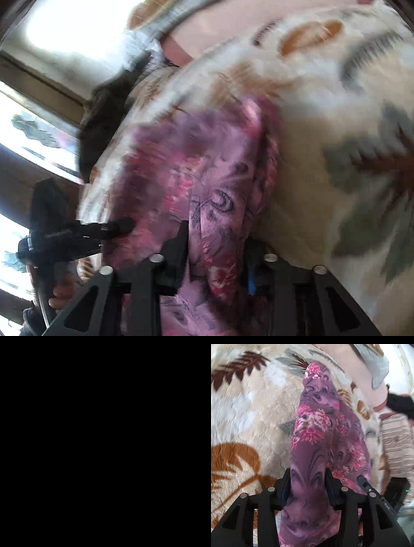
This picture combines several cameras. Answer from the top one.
I'm checking: the point at column 104, row 171 further than 100cm from the camera?
a) No
b) Yes
a

Depth of the point at column 250, row 203 from the viewer?
a) 28cm
b) 16cm
c) 10cm
c

what is distance of the point at column 347, row 228 to the camera
a) 15cm
b) 29cm
c) 57cm
d) 8cm
d

depth of the point at column 296, row 181
a) 4cm
b) 12cm
c) 7cm
d) 3cm
b

How far off is the point at column 175, row 261 from whoever took this picture?
a) 7cm
b) 14cm
c) 28cm
d) 56cm
a

Where along the depth axis is the point at column 309, row 116, counting from the camera?
a) 4cm
b) 7cm
c) 14cm
d) 26cm
c

What is the Euclidean distance between the point at column 347, row 228 and the point at column 126, row 117?
a) 157cm
b) 65cm
c) 101cm
b

